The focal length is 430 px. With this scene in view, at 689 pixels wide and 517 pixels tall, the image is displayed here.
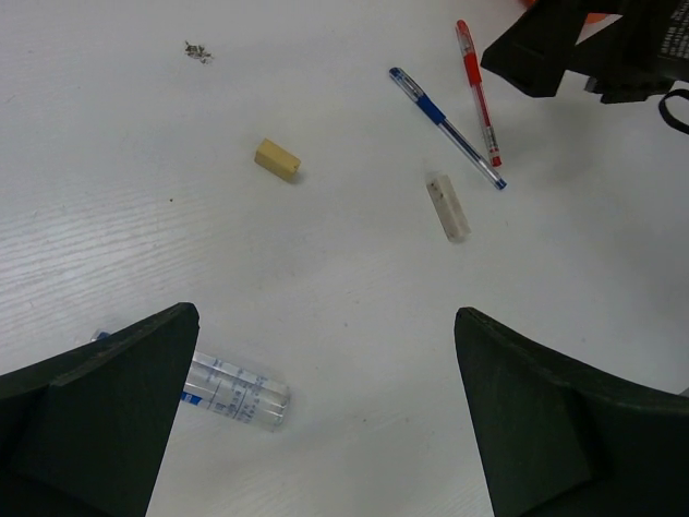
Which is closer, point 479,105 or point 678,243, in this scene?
point 479,105

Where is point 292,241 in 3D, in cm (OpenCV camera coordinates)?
(-4.0, -1.3, 33.0)

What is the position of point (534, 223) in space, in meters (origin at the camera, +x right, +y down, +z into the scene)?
(0.180, -0.033, 0.404)

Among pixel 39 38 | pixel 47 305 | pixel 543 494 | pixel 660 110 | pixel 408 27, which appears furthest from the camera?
pixel 660 110

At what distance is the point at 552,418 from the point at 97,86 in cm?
35.3

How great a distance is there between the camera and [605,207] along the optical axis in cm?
43.6

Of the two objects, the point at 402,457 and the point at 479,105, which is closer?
the point at 402,457

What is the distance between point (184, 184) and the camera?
0.313 m

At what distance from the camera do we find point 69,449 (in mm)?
80

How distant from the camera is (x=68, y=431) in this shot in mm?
80

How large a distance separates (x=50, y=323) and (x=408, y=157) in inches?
11.74

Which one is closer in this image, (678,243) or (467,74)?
(467,74)

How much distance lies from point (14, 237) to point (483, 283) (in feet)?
1.164

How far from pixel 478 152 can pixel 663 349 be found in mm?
274

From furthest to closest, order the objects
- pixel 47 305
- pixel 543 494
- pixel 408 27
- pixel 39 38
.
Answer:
pixel 408 27 > pixel 39 38 > pixel 47 305 > pixel 543 494

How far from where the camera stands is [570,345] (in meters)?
0.390

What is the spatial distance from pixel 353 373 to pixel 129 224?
0.643ft

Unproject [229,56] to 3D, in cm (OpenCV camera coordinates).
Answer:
(-9.3, -16.3, 34.3)

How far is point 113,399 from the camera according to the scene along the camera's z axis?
0.096m

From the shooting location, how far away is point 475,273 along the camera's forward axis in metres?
0.374

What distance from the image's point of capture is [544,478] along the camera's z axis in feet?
0.276

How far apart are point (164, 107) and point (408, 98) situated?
0.208 metres

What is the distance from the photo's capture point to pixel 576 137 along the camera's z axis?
1.451 ft
